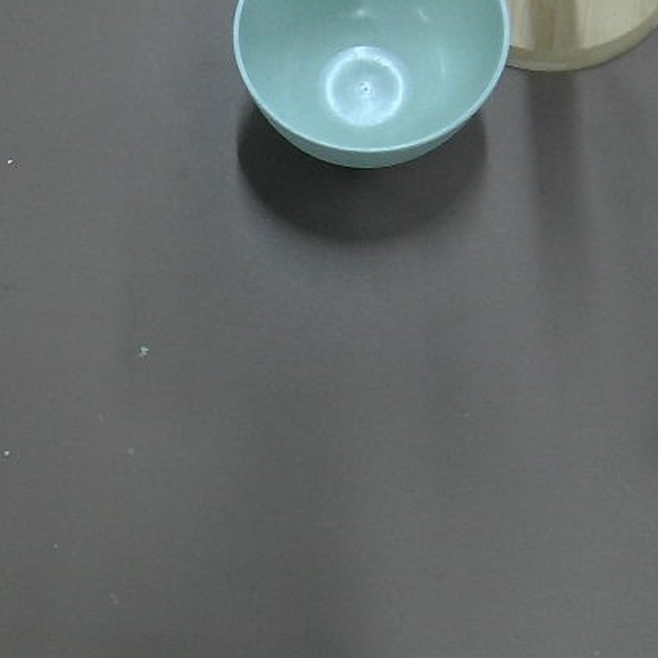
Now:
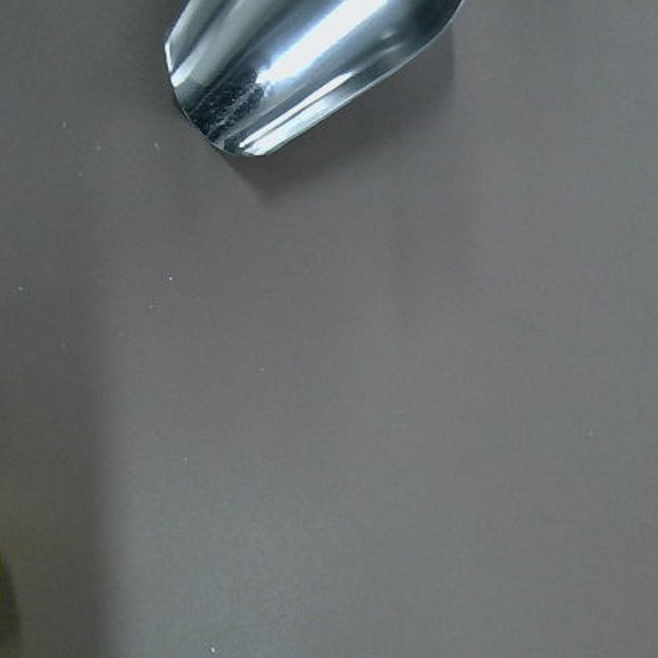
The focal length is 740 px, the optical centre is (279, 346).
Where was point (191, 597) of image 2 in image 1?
out of view
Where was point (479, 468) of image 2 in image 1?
out of view
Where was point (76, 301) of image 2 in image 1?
out of view
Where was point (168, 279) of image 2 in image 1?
out of view
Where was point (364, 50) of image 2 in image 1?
out of view
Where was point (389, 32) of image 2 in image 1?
out of view
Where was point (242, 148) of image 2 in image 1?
out of view
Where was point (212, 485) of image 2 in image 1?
out of view
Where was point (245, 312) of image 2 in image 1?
out of view
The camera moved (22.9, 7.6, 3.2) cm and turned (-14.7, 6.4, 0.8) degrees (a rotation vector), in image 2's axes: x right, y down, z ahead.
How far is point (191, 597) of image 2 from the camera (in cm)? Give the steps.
Match in image 1: out of view, so can't triangulate
Depth ≈ 36.0 cm
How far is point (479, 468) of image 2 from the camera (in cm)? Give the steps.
Match in image 1: out of view, so can't triangulate
Depth ≈ 36.3 cm
